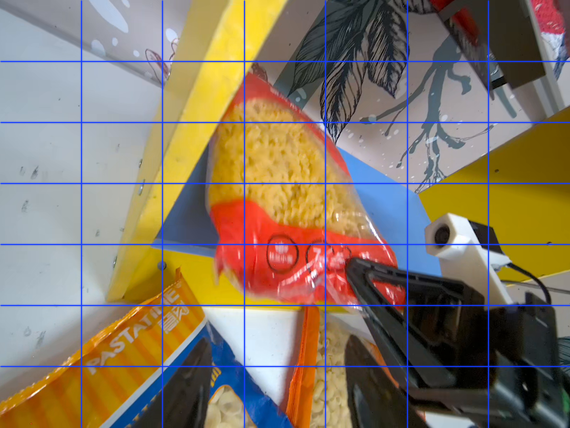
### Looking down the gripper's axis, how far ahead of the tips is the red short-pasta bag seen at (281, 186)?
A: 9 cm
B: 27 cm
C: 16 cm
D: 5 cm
A: 9 cm

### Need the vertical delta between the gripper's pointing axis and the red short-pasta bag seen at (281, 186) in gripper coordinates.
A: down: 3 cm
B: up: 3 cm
B: up: 3 cm

